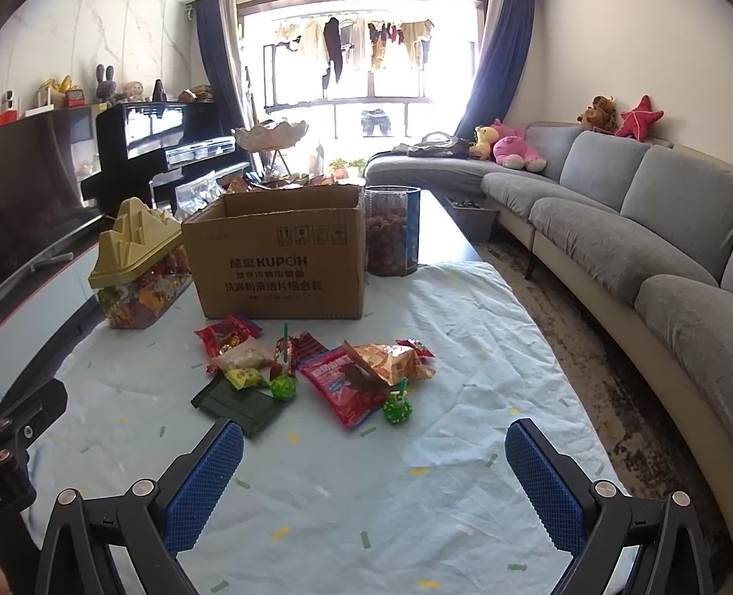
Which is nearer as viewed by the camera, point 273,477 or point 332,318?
point 273,477

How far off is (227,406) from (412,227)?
37.1cm

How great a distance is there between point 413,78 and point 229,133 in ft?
7.703

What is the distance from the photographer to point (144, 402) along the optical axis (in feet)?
0.932

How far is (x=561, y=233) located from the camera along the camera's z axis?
3.212 ft

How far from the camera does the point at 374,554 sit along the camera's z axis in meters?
0.165

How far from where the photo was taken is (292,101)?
11.945ft

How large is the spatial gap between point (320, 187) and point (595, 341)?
3.581ft

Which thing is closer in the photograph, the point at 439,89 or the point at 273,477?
the point at 273,477

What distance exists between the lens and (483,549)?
160mm

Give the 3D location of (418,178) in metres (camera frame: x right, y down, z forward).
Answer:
(0.323, -0.754, 1.899)

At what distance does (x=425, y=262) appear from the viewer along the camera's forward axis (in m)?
0.578

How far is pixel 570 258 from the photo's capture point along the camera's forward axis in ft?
3.096

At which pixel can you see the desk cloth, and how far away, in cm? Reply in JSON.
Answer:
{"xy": [370, 486], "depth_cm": 21.4}

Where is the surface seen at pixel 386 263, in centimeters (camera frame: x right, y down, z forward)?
(3.2, -5.5, 51.6)

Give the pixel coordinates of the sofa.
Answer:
[655,238]

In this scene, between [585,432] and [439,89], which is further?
[439,89]

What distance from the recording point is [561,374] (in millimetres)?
312

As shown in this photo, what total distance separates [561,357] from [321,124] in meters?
4.129
